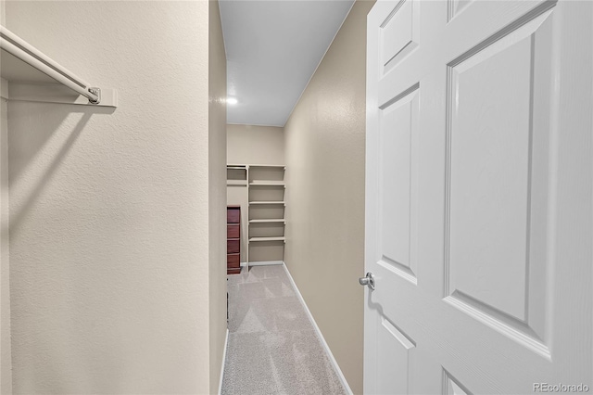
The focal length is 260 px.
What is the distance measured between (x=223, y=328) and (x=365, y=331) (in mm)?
1274

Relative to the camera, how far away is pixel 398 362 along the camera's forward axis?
2.80ft

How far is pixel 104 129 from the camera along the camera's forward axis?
1.03 m

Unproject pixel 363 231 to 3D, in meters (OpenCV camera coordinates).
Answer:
(0.40, 0.20, 1.51)

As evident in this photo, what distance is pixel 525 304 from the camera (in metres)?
0.47

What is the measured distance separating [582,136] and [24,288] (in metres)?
1.68

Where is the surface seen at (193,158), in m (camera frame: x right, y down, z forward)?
(-0.44, -0.17, 1.10)

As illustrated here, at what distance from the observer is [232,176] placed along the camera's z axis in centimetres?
455

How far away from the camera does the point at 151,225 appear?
3.51 ft

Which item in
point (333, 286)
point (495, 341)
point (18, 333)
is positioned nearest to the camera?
point (495, 341)

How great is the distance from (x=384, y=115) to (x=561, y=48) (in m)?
0.54

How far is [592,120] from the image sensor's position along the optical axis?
380mm

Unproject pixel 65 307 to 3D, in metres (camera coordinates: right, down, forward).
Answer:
(-0.93, 0.44, 1.03)

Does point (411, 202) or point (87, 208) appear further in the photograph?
point (87, 208)

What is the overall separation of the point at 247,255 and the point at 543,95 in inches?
173

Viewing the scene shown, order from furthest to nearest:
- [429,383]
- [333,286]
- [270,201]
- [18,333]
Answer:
[270,201]
[333,286]
[18,333]
[429,383]

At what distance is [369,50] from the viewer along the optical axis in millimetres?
1062

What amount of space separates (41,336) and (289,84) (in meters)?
2.78

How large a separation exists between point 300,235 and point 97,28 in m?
2.67

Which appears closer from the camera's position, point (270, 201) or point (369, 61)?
point (369, 61)

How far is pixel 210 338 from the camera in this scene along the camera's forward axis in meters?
1.20

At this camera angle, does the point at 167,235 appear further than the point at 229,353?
No

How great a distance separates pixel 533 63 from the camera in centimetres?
46
